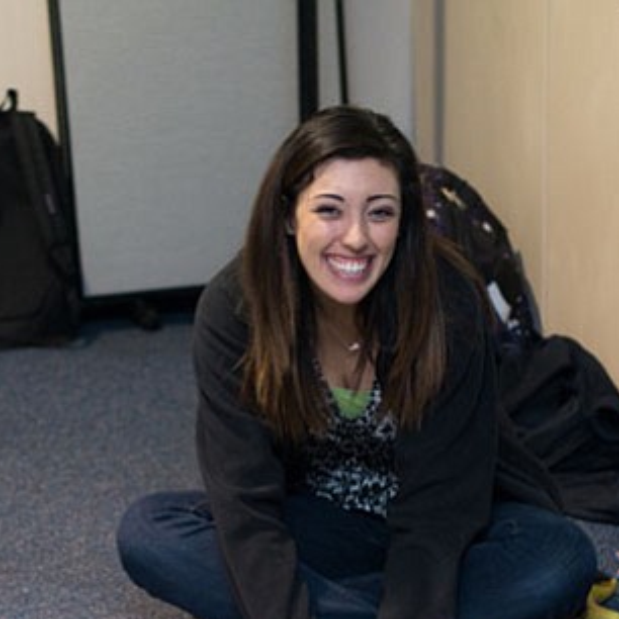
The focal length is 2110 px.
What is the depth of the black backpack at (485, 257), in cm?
355.7
